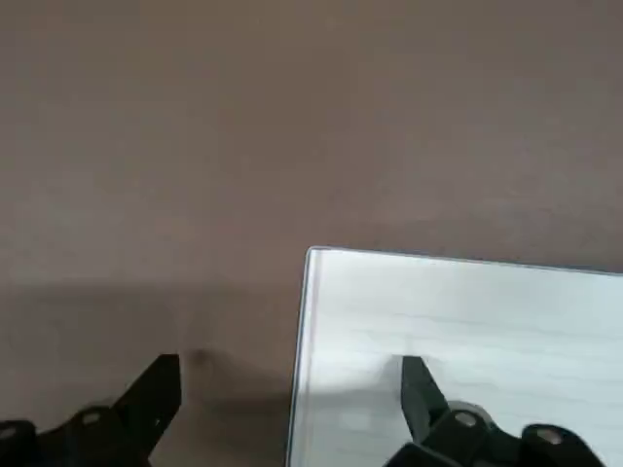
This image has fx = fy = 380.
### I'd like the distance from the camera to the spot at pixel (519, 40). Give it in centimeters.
16.6 centimeters

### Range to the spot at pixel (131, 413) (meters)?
0.107 meters

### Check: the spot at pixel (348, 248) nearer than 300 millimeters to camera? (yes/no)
yes

